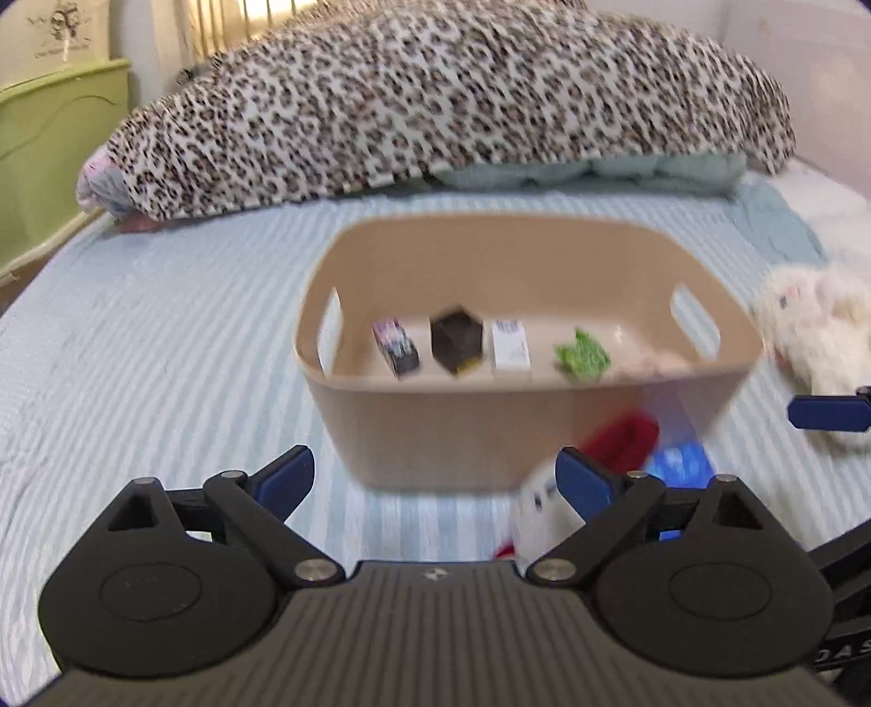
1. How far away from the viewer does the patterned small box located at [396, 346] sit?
34.6 centimeters
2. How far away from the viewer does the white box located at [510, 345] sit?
36.5 centimeters
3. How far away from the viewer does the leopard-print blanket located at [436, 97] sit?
54.1 centimeters
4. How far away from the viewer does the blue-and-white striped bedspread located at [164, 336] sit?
39.7 centimeters
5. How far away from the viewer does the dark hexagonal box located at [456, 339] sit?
32.9 centimeters
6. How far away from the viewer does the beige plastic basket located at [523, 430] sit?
20.3 centimeters
